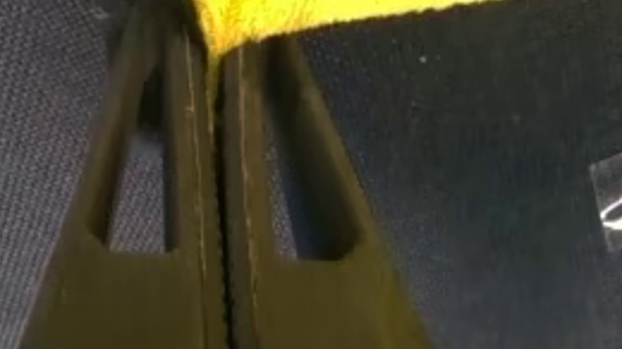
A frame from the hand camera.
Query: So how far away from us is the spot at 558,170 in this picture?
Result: ~175 mm
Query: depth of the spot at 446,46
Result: ~148 mm
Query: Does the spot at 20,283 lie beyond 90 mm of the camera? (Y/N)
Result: Y
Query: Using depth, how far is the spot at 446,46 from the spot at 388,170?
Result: ~31 mm
